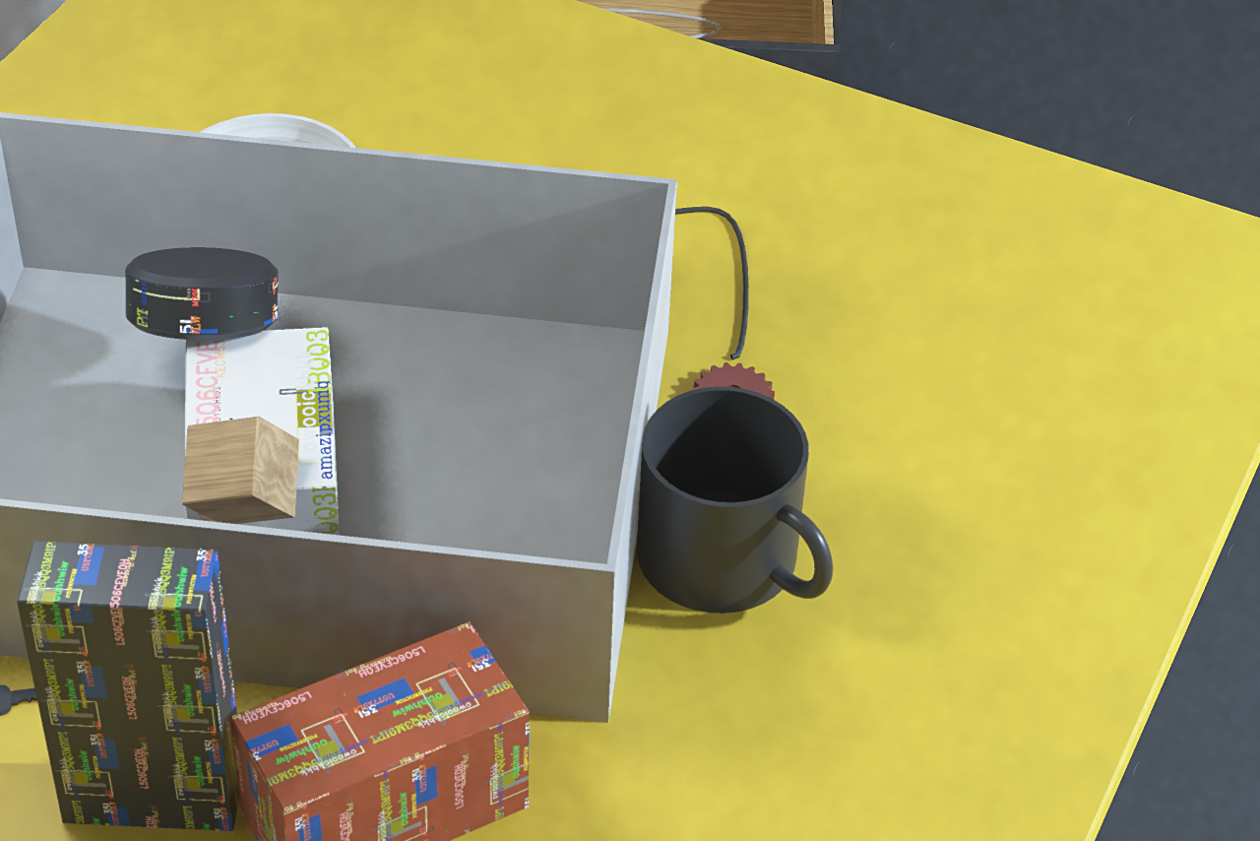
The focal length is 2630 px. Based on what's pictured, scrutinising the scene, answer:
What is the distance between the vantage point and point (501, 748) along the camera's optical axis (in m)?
1.292

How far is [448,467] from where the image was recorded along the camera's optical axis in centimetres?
150.1

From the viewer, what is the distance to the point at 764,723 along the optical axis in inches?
54.43

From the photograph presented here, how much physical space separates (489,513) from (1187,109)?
161.1cm

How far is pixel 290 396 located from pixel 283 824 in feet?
0.938

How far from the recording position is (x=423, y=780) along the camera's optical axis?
4.188ft

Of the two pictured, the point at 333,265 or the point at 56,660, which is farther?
the point at 333,265

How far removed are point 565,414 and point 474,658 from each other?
0.262 meters

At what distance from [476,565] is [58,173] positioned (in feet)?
1.375

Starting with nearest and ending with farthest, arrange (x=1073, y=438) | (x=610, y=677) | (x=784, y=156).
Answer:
(x=610, y=677) < (x=1073, y=438) < (x=784, y=156)

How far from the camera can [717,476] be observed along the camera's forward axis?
1.482 metres

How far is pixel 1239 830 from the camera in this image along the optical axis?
220.4cm

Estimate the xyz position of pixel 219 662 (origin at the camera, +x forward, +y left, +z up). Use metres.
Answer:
(1.249, 0.195, -0.115)

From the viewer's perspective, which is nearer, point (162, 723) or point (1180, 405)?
point (162, 723)

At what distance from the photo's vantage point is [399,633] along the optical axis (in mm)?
1347

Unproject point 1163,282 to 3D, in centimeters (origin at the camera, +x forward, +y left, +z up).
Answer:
(163.5, -33.1, 8.6)

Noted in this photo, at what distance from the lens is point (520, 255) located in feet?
5.095
